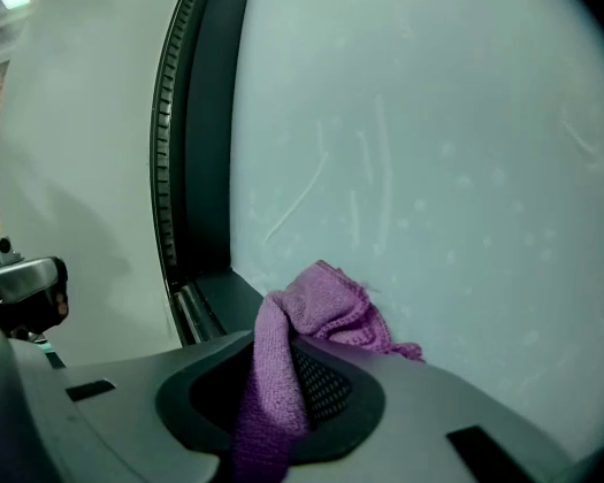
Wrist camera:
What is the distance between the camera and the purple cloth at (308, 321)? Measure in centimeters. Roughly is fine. 10
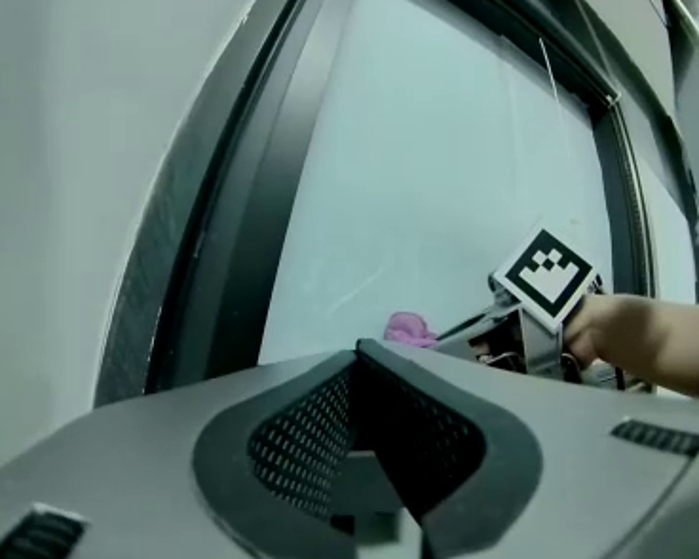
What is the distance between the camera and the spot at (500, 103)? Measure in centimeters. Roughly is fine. 44
